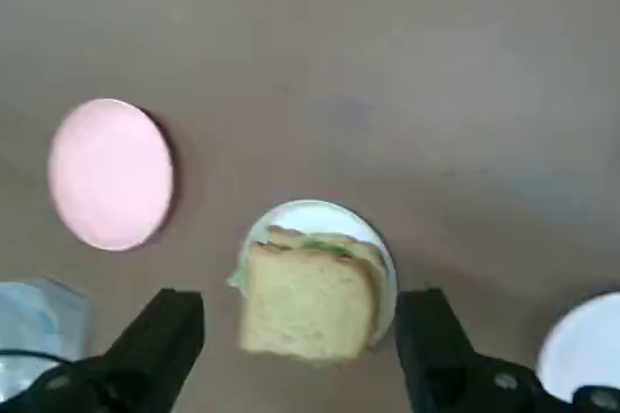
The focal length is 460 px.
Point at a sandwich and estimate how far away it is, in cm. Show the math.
Pixel: (311, 303)
Edges: (302, 359), (318, 233)
Size in pixels = sqrt((318 - 302)^2 + (359 - 233)^2) = 127 px
Actual size: about 12.8 cm
Depth = focal length * actual size / size in pixels = 460 * 12.8 / 127 = 46.4 cm
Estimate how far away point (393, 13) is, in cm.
48.7
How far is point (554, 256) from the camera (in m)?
0.443
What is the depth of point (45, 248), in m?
0.670
